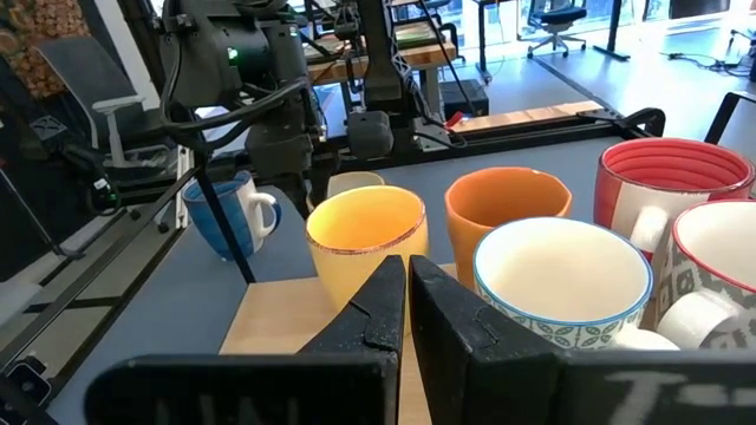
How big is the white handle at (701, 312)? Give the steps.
Actual size ~ 3.0 cm
Edges: (669, 338), (721, 298)
Size in the image = sqrt((721 - 669)**2 + (338 - 298)**2) = 66 px
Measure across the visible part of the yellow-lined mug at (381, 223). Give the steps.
Actual size ~ 8.9 cm
Edges: (316, 265), (420, 199)
Size in the image = sqrt((420 - 316)**2 + (265 - 199)**2) = 123 px
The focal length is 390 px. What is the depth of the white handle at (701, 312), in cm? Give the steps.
Distance from the camera = focal length * actual size / size in the image = 390 * 3.0 / 66 = 17.7 cm
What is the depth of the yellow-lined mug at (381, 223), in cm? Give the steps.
Distance from the camera = focal length * actual size / size in the image = 390 * 8.9 / 123 = 28.2 cm
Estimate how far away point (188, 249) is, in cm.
54.2
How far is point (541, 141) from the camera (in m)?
0.63
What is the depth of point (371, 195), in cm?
30.1
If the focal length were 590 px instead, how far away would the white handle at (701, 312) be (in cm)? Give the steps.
Distance from the camera = focal length * actual size / size in the image = 590 * 3.0 / 66 = 26.8 cm
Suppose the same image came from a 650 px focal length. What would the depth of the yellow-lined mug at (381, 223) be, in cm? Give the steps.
Distance from the camera = focal length * actual size / size in the image = 650 * 8.9 / 123 = 47.0 cm
